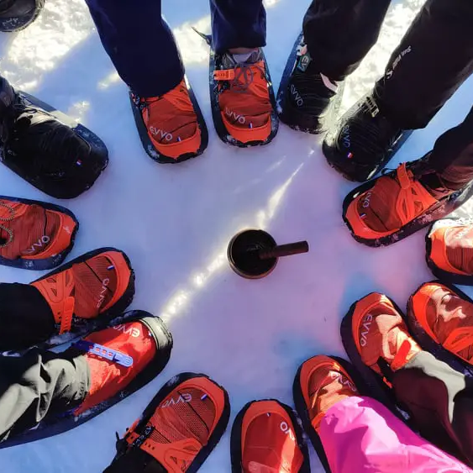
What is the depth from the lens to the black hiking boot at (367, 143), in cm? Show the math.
Opposite edges: (385, 117), (335, 169)
Actual span across the line of sight ≈ 23.1 cm
Span in the image = √((385 - 335)² + (169 - 117)²) = 72 px
Focal length ≈ 430 px
Depth = focal length × actual span / span in the image = 430 × 23.1 / 72 = 138.0 cm
